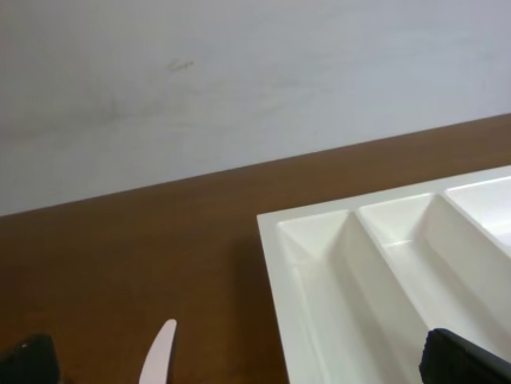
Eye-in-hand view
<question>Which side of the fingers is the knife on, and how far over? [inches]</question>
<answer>2.7 to the left</answer>
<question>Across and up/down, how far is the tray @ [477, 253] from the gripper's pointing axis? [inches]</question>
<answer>7.5 to the right, 3.7 down</answer>
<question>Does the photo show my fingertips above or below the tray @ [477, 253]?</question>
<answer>below</answer>
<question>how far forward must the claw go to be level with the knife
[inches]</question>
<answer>5.5</answer>
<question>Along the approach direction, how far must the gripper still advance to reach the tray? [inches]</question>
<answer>7.7</answer>
